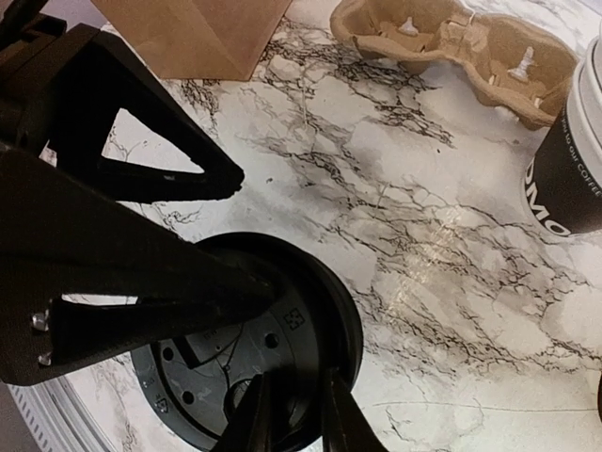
Depth estimate for the spot at (206, 292), please.
1: 15.0 cm 2: 7.3 cm 3: 30.9 cm 4: 63.5 cm
Answer: 2: 7.3 cm
depth of the spot at (55, 38)
1: 3.4 cm 2: 6.5 cm
Answer: 2: 6.5 cm
Tell me the distance from the viewpoint to the spot at (332, 290).
1: 18.4 cm 2: 10.2 cm 3: 3.1 cm 4: 5.6 cm
Answer: 2: 10.2 cm
How far does the camera sit from the spot at (128, 417)?
1: 36.8 cm 2: 22.1 cm
Answer: 2: 22.1 cm
